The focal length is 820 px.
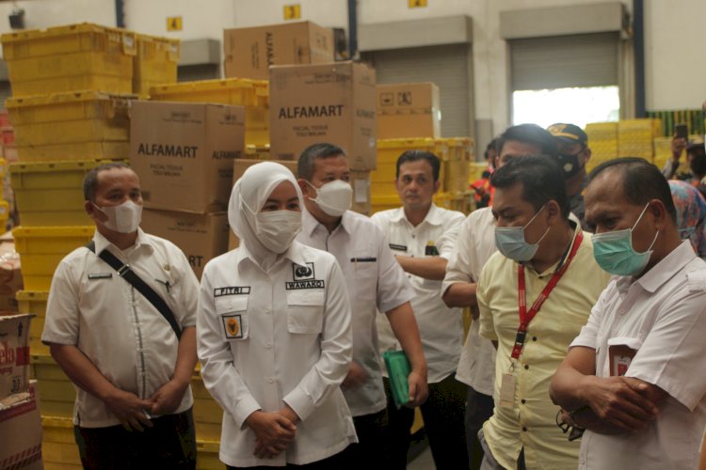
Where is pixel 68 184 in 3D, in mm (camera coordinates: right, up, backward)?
(-1489, 263, -4273)

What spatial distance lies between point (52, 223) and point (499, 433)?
287 centimetres

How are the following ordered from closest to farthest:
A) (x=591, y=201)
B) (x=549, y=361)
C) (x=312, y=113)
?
1. (x=591, y=201)
2. (x=549, y=361)
3. (x=312, y=113)

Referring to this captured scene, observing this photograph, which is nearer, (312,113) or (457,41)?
(312,113)

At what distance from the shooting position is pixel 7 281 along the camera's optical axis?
4.84m

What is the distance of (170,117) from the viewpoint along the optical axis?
159 inches

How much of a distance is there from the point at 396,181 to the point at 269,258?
1991 mm

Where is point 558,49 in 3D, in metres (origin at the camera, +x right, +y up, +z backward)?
(2.77, 2.51, -11.02)

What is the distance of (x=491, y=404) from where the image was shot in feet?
9.89

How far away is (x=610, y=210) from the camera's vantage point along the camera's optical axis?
1.88 m

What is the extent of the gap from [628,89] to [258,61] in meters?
7.13

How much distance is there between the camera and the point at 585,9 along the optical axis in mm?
10570

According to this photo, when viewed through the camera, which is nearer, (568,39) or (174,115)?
(174,115)

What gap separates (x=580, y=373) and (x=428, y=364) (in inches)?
79.5

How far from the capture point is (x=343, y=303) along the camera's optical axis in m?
2.57

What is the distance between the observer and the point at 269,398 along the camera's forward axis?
2.44 meters

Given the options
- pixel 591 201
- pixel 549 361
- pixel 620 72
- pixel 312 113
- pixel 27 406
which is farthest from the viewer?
pixel 620 72

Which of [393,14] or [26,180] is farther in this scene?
[393,14]

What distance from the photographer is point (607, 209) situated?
6.17 ft

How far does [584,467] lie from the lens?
1.89 m

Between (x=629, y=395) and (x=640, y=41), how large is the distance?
9.83 m

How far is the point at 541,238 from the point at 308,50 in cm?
289

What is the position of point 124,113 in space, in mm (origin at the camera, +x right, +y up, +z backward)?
(-1204, 643, -4312)
